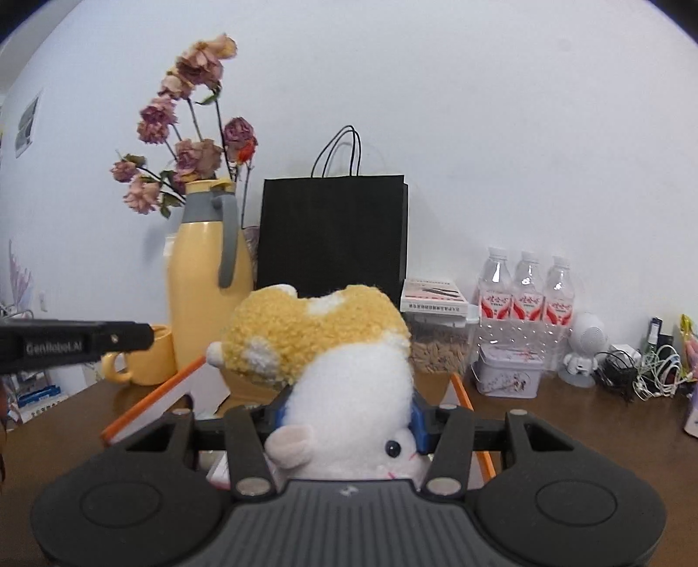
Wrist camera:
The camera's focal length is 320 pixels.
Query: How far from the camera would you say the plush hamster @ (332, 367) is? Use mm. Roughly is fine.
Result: 116
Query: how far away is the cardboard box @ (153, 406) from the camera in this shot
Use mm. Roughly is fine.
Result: 287
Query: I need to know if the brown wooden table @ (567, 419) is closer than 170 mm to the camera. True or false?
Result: false
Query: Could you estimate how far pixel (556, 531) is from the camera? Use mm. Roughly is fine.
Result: 37
